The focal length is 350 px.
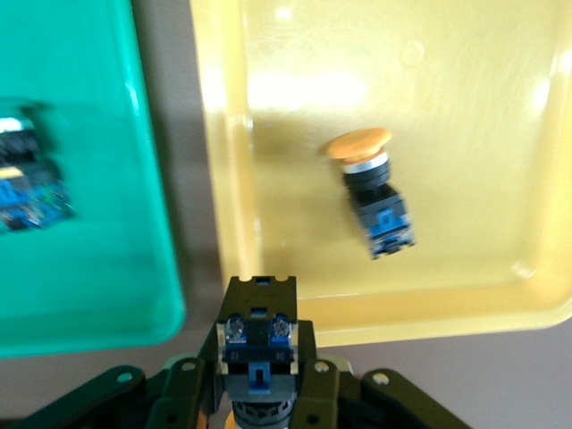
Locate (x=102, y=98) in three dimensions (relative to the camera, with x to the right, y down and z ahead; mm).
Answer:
(-120, -76, 222)

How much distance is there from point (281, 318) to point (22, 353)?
23.1 centimetres

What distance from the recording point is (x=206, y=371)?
4.69 inches

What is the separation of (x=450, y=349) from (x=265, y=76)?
0.263 m

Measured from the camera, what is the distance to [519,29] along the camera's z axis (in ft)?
0.724

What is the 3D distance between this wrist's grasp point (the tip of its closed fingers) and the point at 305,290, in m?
0.107

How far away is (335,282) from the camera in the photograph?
268mm

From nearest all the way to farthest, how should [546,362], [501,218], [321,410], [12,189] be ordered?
[321,410] < [12,189] < [501,218] < [546,362]

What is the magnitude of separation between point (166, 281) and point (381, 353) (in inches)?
7.23

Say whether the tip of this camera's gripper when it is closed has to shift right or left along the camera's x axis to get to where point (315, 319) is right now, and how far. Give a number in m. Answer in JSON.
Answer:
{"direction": "right", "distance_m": 0.031}

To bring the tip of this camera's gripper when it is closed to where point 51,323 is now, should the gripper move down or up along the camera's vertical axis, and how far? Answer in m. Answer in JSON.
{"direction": "down", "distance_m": 0.021}

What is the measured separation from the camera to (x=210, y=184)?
24.2cm

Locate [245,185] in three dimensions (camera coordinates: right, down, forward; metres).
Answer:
(-0.028, -0.020, 0.230)

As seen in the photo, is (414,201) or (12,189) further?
(414,201)

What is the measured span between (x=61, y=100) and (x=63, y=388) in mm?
229

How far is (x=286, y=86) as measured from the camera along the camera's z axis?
22.4 centimetres

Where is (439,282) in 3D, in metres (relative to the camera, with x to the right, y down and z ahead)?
(0.119, 0.053, 0.272)

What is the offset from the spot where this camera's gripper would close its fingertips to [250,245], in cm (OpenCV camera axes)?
(-1.5, -3.9, 7.6)

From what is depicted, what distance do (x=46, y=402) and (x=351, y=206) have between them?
29.9 cm

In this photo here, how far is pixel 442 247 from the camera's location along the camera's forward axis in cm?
26.3

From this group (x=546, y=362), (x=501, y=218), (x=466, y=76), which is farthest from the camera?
(x=546, y=362)

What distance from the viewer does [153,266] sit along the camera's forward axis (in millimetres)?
256

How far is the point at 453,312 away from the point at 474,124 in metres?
0.138

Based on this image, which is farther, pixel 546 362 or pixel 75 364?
pixel 546 362

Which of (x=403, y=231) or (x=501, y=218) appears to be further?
(x=501, y=218)

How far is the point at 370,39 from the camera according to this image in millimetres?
219

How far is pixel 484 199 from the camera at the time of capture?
253 millimetres
